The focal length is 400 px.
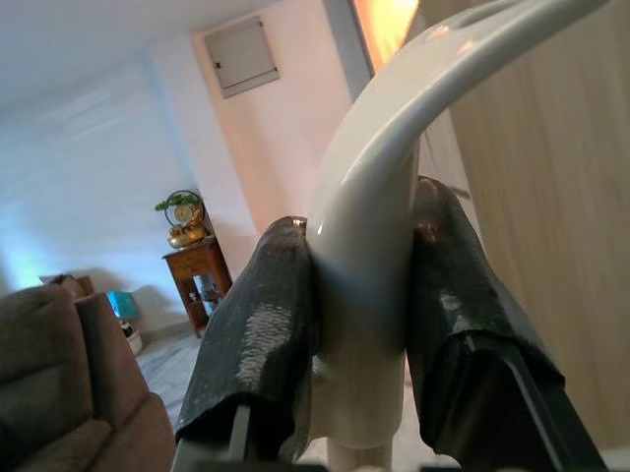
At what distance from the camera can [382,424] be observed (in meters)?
0.10

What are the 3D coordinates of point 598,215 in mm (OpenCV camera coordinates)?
(658, -33, 935)

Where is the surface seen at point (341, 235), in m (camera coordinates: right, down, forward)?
(0.004, 0.001, 0.068)

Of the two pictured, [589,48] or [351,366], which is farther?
[589,48]

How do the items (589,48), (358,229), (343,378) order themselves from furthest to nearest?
(589,48), (343,378), (358,229)

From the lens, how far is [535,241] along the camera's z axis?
0.97 meters

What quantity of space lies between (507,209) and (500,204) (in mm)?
22

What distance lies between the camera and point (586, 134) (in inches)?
35.29

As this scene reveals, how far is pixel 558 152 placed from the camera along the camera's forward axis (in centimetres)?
91.3

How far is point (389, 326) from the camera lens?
0.255 ft

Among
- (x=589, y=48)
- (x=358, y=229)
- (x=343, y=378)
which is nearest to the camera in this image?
(x=358, y=229)

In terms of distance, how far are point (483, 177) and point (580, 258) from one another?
1.012 feet

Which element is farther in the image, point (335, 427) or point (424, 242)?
point (335, 427)

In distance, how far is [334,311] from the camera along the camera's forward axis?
0.253 feet

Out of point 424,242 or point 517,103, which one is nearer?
point 424,242

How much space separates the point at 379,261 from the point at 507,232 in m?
1.01

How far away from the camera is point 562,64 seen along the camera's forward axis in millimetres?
872

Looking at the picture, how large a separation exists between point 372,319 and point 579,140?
103.2 centimetres

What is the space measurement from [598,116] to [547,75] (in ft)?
0.48

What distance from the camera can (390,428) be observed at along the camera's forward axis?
0.10m

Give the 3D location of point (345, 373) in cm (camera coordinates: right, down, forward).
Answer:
(0.6, 3.1, 8.6)

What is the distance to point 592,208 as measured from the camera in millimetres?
933
